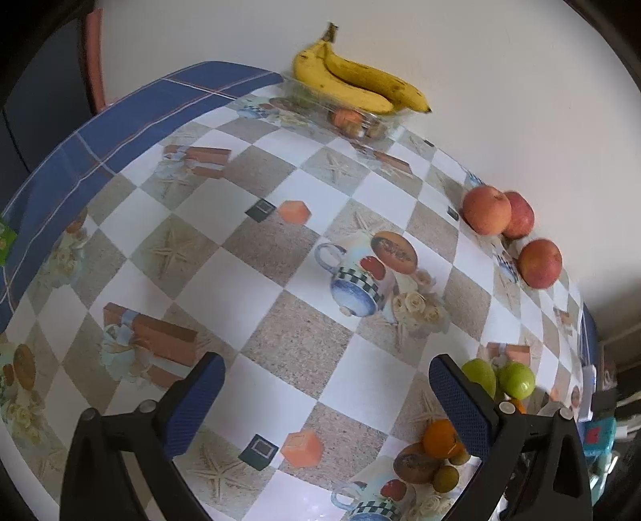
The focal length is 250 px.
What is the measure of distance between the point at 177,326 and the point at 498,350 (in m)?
0.32

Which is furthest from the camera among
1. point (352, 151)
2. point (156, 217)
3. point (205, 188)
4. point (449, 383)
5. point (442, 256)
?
point (352, 151)

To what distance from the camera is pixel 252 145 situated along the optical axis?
255 mm

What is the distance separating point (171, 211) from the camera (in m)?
0.20

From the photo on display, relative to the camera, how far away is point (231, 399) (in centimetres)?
15.3

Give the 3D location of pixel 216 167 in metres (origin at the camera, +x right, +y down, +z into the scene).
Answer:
(-0.118, -0.125, 0.230)

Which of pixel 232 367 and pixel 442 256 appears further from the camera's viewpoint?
pixel 442 256

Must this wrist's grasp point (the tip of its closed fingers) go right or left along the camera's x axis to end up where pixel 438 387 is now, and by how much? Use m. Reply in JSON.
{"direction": "right", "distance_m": 0.053}

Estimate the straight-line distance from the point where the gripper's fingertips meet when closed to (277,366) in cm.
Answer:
6.1

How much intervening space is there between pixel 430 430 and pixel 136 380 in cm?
23.9

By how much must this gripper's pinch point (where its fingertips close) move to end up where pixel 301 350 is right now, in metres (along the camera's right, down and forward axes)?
(-0.018, 0.017, 0.051)

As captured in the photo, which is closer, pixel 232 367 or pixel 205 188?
pixel 232 367

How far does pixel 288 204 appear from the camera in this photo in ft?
0.76

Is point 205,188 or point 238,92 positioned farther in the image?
point 238,92

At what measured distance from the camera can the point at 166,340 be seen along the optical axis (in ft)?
0.51

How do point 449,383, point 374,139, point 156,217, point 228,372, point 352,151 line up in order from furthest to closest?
point 374,139, point 352,151, point 156,217, point 228,372, point 449,383

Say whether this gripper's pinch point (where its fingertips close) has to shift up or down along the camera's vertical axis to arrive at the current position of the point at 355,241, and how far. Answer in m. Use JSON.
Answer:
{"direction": "up", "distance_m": 0.074}

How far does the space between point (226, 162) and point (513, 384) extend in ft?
1.29

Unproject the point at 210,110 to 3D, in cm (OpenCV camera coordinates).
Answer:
(-17.3, -25.9, 27.5)

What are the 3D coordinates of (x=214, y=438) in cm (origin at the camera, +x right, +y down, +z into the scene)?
(-7.9, 11.2, 13.7)

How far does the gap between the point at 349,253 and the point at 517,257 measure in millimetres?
306

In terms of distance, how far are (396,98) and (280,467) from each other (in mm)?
428

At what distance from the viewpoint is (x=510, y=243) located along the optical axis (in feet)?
1.06

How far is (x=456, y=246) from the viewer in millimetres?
265

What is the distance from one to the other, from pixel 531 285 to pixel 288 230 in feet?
1.19

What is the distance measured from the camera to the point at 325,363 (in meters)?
0.18

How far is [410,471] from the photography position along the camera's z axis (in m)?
0.16
